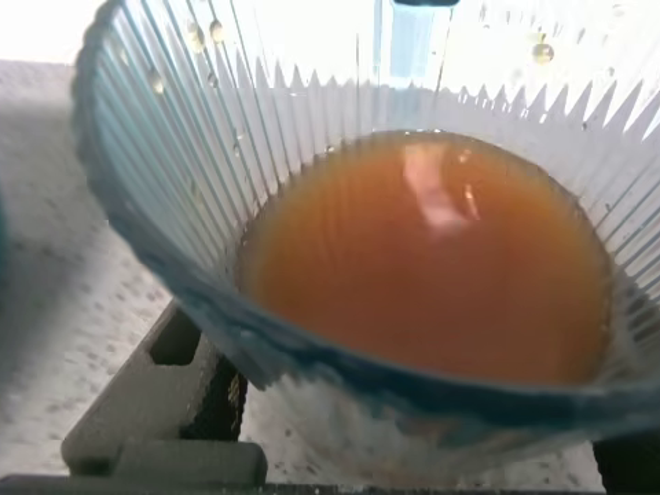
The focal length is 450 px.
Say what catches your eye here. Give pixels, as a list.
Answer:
- reddish-brown liquid (429, 261)
- cup (180, 179)

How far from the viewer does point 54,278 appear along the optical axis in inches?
7.34

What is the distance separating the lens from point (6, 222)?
187mm

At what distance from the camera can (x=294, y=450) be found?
141 mm

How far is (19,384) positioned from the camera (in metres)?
0.161

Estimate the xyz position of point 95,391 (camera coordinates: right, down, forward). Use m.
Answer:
(-0.079, 0.049, 0.158)

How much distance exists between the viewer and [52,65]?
276mm

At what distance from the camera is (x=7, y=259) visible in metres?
0.193

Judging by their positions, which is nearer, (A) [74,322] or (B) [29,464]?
(B) [29,464]

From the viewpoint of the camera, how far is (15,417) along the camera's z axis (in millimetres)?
155

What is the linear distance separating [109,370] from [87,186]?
0.096m

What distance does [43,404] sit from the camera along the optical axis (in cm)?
15.7

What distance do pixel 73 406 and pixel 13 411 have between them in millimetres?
20

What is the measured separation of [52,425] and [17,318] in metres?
0.048

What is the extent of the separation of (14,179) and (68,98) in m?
0.061

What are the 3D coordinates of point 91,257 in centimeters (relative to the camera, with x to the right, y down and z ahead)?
(-9.7, 0.4, 19.1)
